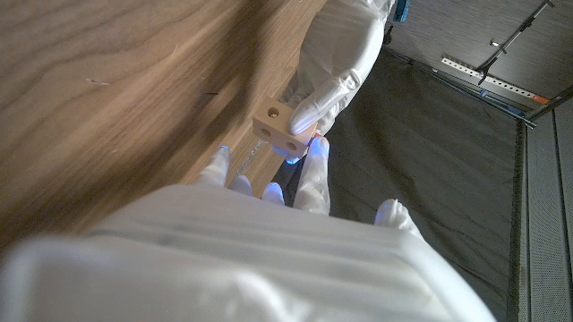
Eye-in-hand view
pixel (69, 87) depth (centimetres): 12.4
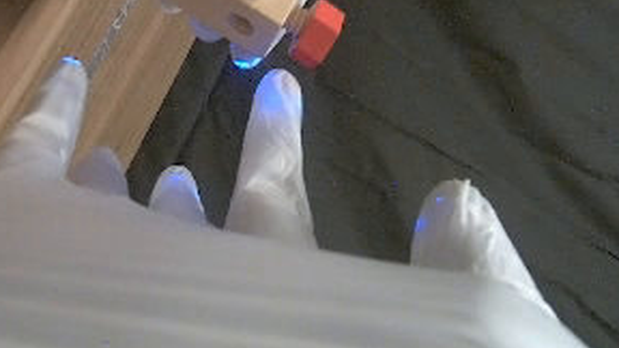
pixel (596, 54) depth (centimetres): 80.0
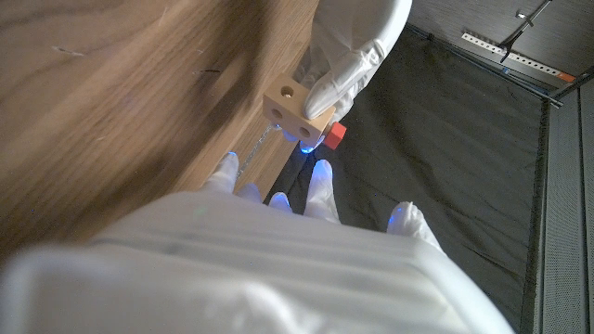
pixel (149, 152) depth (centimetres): 18.7
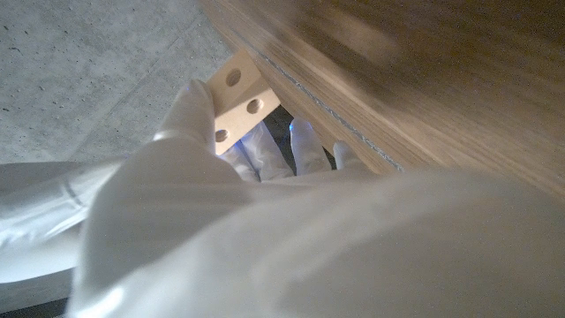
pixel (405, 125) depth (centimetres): 18.2
